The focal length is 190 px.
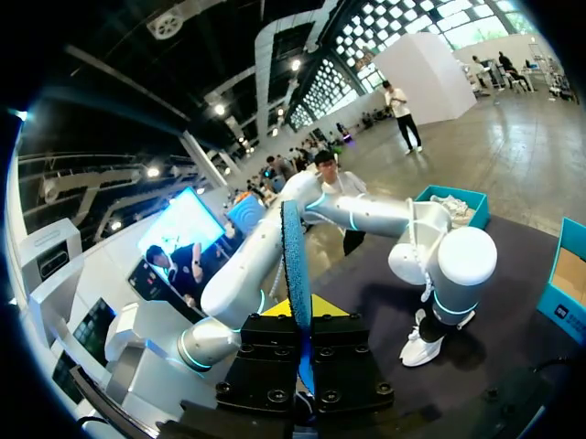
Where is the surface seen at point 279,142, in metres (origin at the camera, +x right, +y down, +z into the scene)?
(-1.017, -3.200, 6.937)

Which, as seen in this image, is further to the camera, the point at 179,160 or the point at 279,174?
the point at 179,160

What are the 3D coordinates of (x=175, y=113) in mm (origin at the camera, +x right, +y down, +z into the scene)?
(-3685, -3134, 3829)

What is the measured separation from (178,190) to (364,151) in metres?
6.58

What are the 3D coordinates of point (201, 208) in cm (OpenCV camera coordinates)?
(-110.1, -16.8, 182.6)

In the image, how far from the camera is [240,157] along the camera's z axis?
6746 mm

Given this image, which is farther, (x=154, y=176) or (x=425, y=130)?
(x=154, y=176)

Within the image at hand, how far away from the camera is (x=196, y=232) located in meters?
1.86

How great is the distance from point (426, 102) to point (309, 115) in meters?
4.44

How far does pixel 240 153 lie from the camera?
6.71m

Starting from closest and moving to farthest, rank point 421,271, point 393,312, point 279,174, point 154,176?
point 421,271 → point 393,312 → point 279,174 → point 154,176

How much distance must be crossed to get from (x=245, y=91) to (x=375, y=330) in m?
7.00

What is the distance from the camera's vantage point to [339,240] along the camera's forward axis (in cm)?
286.3

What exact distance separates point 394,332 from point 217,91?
21.203 feet

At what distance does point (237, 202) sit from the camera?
3312 millimetres

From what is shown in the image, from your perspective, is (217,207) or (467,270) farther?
(217,207)

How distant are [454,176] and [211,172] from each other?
6.64 metres

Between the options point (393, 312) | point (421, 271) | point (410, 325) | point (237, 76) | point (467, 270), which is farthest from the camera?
point (237, 76)

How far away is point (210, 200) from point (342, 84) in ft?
21.14

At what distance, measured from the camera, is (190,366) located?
33.0 centimetres

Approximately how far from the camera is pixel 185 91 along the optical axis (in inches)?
134.95

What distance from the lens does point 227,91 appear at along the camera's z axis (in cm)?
456.8

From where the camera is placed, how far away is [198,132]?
5321 millimetres
